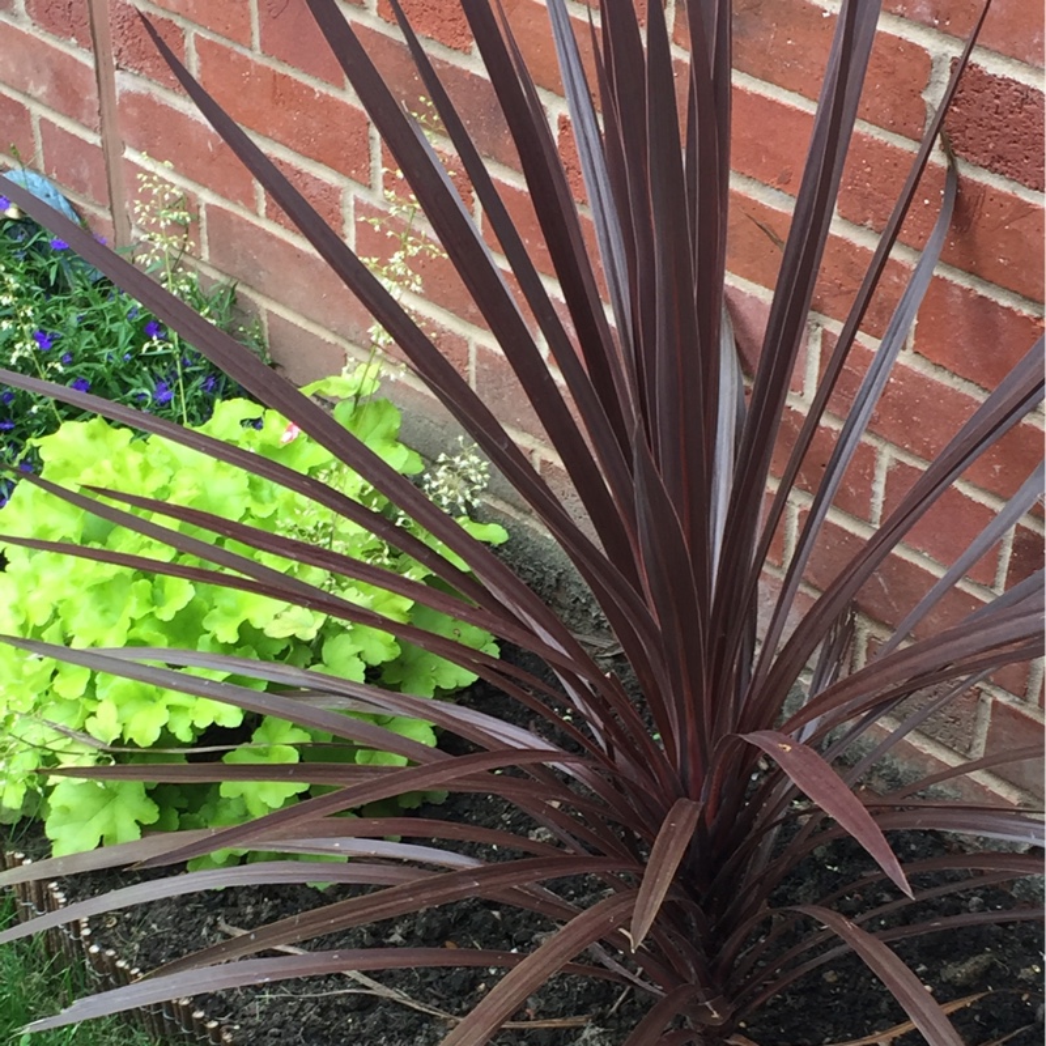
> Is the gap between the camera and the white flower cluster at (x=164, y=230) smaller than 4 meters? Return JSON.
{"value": true}
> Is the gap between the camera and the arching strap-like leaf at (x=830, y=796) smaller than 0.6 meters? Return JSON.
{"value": false}
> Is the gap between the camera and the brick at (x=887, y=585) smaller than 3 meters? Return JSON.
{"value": true}
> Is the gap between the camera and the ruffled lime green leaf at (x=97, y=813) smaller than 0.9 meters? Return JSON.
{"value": false}
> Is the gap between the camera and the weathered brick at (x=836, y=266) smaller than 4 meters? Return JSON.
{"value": true}
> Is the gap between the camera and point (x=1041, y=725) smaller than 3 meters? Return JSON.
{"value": true}
